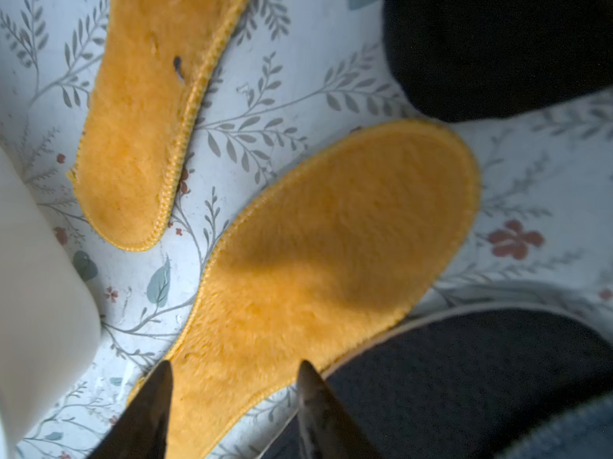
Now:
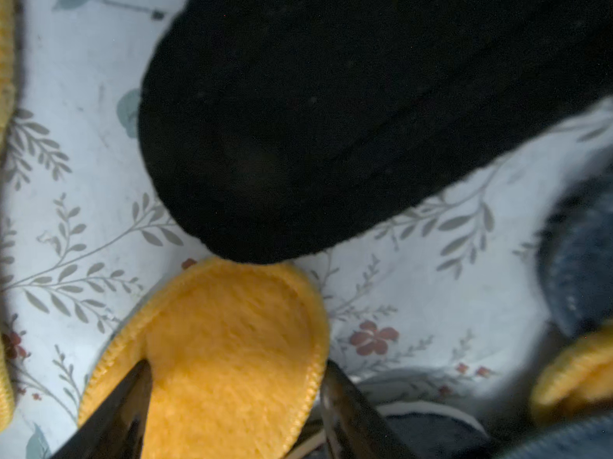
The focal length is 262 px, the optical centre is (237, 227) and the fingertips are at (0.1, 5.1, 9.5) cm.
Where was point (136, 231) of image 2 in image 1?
[322, 93]
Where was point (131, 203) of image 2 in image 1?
[327, 68]
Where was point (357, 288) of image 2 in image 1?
[515, 183]
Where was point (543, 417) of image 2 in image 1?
out of view
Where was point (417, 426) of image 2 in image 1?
[542, 334]
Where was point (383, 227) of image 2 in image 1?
[564, 123]
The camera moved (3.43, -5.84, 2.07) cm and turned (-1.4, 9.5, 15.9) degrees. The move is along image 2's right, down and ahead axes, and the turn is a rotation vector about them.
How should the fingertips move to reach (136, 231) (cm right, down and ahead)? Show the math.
In image 1: (322, 93)
Lens distortion: small
Without the rotation = (322, 93) rotated by (1.4, -9.5, -15.9) degrees = (238, 77)
Shift in y = 77 − 231 = -154 px
Pixels from centre = 77 − 227 = -150 px
Depth = (focal length × move down − pixels from centre × move ahead) ÷ shift = (262 × (-5.84) − (-150) × 2.07) ÷ (-154) = (-1530.08 − (-310.5)) ÷ (-154) = -1219.58 ÷ (-154) = 7.9 cm
Right of the camera = (x − centre x) × depth ÷ focal length = (136 − 237) × 7.9 ÷ 262 = -3.0 cm
Down from the camera = (y − centre y) × depth ÷ focal length = (231 − 227) × 7.9 ÷ 262 = 0.1 cm
From the fingertips = (right, down, depth) − fingertips = (-3.0, 0.1, 7.9) − (0.1, 5.1, 9.5) = (-3.1, -5.0, -1.6) cm
Would closing now pinch that exact spot? no
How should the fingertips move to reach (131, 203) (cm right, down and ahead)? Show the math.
In image 1: (327, 68)
Lens distortion: small
Without the rotation = (327, 68) rotated by (1.4, -9.5, -15.9) degrees = (236, 51)
Shift in y = 51 − 203 = -152 px
Pixels from centre = 51 − 227 = -176 px
Depth = (focal length × move down − pixels from centre × move ahead) ÷ shift = (262 × (-5.84) − (-176) × 2.07) ÷ (-152) = (-1530.08 − (-364.32)) ÷ (-152) = -1165.76 ÷ (-152) = 7.7 cm
Right of the camera = (x − centre x) × depth ÷ focal length = (131 − 237) × 7.7 ÷ 262 = -3.1 cm
Down from the camera = (y − centre y) × depth ÷ focal length = (203 − 227) × 7.7 ÷ 262 = -0.7 cm
From the fingertips = (right, down, depth) − fingertips = (-3.1, -0.7, 7.7) − (0.1, 5.1, 9.5) = (-3.2, -5.8, -1.8) cm
Would closing now pinch that exact spot? no
